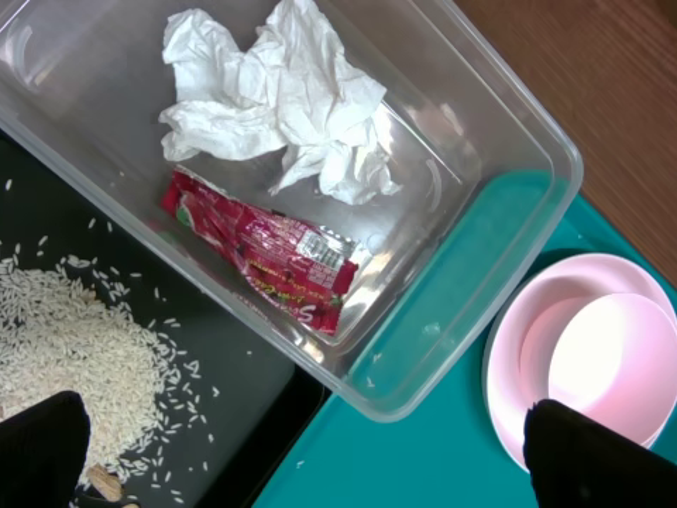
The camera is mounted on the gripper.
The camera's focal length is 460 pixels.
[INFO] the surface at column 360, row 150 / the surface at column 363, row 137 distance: 10 millimetres
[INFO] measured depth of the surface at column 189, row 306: 301 millimetres
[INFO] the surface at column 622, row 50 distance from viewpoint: 396 millimetres
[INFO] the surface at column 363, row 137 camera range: 287 millimetres
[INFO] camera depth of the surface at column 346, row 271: 314 millimetres
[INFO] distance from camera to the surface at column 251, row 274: 283 millimetres
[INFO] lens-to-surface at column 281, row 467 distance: 313 millimetres
